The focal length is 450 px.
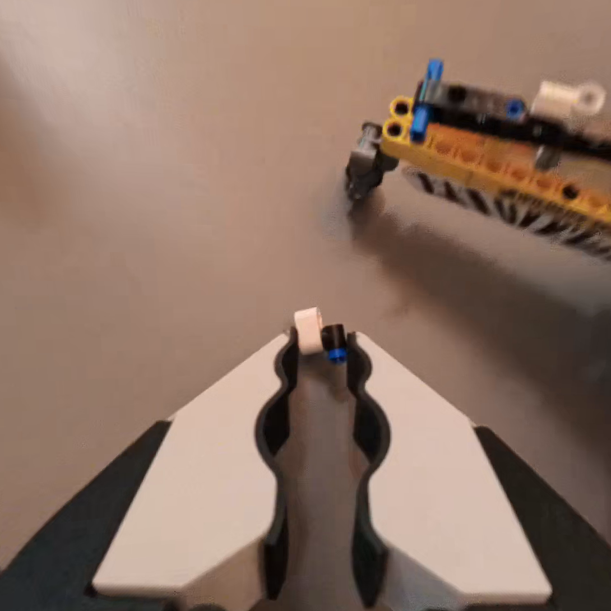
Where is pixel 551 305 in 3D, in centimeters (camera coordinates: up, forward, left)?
(-0.3, 19.5, -10.9)

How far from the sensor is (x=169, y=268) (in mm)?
161

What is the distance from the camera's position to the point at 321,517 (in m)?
0.152

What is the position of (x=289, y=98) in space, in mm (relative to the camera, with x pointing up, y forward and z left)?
(75, 187, 5)

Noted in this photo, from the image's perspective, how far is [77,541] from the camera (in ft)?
0.217

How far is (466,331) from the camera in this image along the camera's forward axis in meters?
0.183

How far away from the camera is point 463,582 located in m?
0.058

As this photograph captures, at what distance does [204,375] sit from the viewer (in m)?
0.155

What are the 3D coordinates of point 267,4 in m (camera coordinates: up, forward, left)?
(0.110, 0.194, 0.013)

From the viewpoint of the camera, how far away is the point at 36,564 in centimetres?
6.3

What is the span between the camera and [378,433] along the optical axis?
3.69 inches

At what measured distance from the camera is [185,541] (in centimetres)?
6.6
